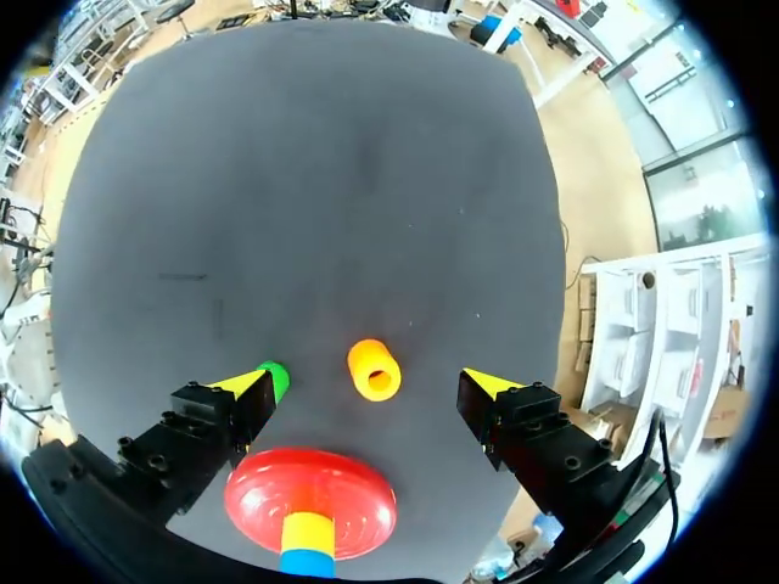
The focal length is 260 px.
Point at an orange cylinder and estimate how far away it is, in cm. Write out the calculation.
Pixel: (374, 369)
Edge pixels: (353, 382), (394, 358)
Apparent span = √((394 − 353)² + (382 − 358)²) = 48 px
True span ≈ 2.8 cm
Distance = focal length × true span ÷ apparent span = 260 × 2.8 ÷ 48 = 15.2 cm
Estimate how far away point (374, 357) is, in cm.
15.1
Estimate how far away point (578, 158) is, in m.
1.121
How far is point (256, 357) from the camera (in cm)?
18.1
